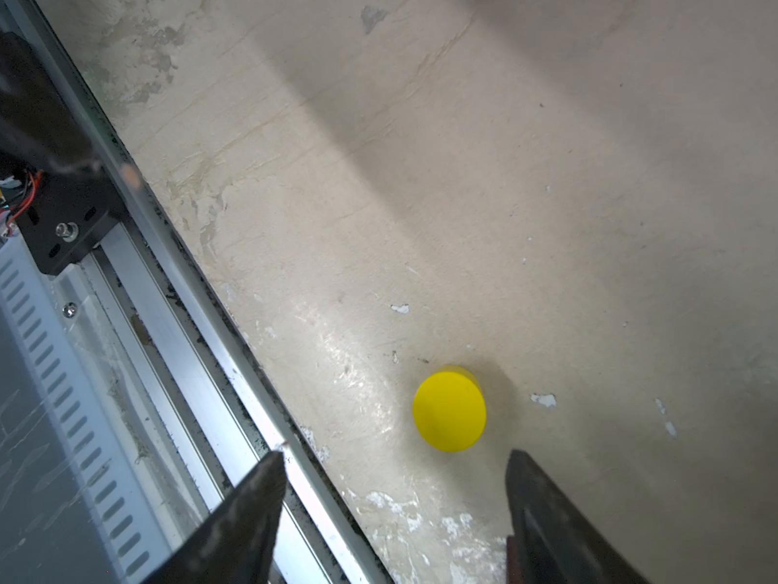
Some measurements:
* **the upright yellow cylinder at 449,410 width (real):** 3 centimeters
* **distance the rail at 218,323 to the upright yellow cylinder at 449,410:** 15 centimeters
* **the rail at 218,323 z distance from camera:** 20 centimeters
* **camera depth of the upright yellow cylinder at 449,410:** 14 centimeters
